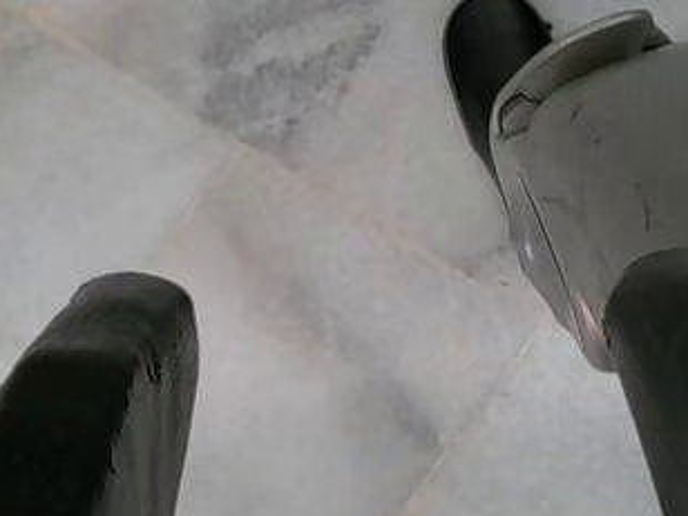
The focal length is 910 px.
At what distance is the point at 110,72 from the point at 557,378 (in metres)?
0.378

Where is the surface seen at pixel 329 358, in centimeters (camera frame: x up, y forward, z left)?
(-7.4, 66.3, 1.1)

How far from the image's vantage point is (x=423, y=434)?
26.37 inches

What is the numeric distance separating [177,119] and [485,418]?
1.004ft

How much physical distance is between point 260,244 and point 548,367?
0.727 feet

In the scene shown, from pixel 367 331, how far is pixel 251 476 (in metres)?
0.150

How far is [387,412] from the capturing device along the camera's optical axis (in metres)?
0.669

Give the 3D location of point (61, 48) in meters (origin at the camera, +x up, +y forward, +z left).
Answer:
(0.144, 0.622, 0.195)

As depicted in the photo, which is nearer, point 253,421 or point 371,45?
point 371,45

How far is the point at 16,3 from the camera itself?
2.023 feet

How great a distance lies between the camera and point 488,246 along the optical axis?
0.626 metres

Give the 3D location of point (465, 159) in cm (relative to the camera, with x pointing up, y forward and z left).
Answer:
(6.6, 61.2, -8.2)

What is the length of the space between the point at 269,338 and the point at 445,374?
0.131 m

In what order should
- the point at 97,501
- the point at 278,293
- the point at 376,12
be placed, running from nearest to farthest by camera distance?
1. the point at 97,501
2. the point at 376,12
3. the point at 278,293

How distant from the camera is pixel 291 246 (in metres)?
0.644

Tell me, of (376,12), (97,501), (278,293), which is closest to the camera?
(97,501)

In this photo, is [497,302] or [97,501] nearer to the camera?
[97,501]

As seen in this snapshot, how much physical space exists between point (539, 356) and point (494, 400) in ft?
0.153

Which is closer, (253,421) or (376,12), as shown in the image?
(376,12)

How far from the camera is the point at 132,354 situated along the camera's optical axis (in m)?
0.077

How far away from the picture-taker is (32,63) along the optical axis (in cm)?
62.7

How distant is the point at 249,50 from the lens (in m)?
0.608

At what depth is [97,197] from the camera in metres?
0.650
